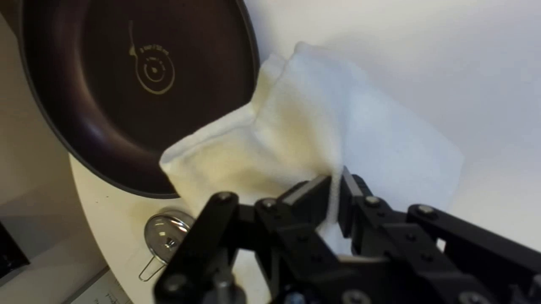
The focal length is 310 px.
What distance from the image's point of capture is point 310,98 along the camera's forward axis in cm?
15.9

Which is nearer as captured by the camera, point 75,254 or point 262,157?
point 262,157

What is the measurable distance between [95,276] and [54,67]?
1.023 metres

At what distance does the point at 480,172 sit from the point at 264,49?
0.855ft

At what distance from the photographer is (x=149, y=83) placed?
1.320ft

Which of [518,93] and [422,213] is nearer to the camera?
[422,213]

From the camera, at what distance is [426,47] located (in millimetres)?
297

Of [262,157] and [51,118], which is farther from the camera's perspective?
[51,118]

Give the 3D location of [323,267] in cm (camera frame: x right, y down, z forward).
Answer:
(1.5, 3.1, 8.5)

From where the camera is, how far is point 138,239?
517mm

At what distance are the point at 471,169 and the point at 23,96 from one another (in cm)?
156.8

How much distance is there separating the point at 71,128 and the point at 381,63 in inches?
15.53

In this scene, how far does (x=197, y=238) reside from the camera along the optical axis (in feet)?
0.338

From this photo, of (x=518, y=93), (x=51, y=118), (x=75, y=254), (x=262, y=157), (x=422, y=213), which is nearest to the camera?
(x=422, y=213)

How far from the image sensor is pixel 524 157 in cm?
29.9

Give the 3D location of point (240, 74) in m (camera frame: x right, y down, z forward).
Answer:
(-0.034, -0.088, 0.346)

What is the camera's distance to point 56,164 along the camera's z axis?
1.250 m

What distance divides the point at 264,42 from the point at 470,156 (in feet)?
0.808

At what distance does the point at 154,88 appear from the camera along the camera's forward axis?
0.403 meters

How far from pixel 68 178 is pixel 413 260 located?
57.45 inches

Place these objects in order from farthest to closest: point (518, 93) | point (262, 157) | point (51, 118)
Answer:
1. point (51, 118)
2. point (518, 93)
3. point (262, 157)

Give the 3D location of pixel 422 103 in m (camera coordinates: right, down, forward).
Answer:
(0.153, -0.050, 0.312)

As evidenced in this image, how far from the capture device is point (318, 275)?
81 millimetres
